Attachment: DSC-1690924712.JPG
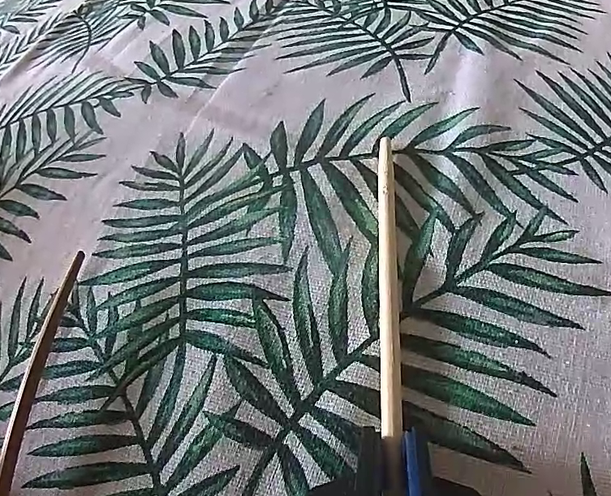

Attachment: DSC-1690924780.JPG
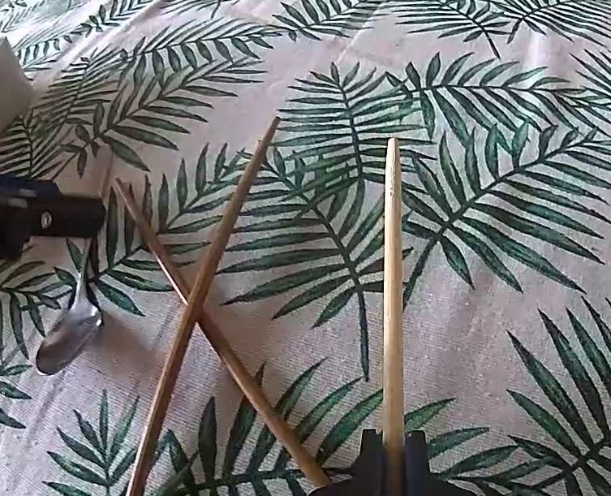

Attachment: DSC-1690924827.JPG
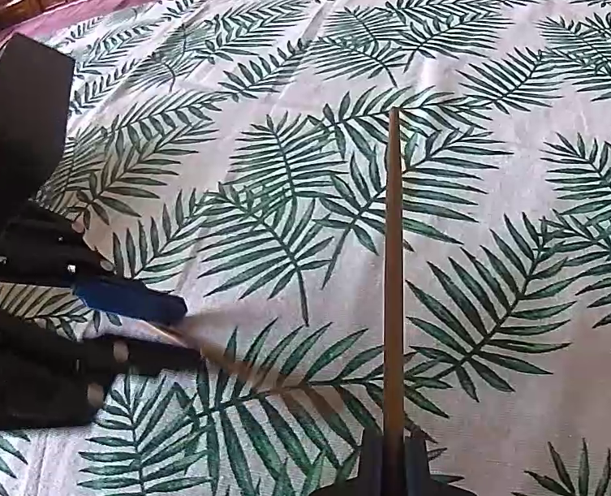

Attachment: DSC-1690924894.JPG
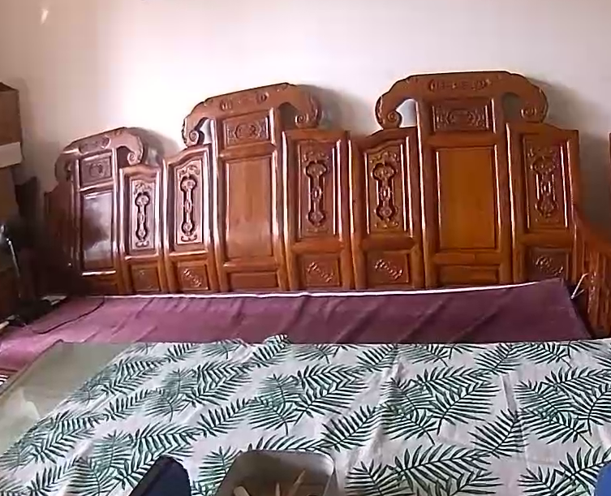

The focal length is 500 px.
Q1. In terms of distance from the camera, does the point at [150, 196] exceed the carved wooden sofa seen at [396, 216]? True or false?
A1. True.

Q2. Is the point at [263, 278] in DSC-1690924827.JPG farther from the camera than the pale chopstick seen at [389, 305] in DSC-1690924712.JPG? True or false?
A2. True.

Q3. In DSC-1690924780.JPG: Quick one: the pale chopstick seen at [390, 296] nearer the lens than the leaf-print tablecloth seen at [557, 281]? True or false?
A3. True.

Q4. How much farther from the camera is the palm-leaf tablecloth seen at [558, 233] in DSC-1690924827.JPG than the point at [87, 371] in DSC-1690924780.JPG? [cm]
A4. 6.0 cm.

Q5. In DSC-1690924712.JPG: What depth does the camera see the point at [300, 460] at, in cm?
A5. 12.2 cm.

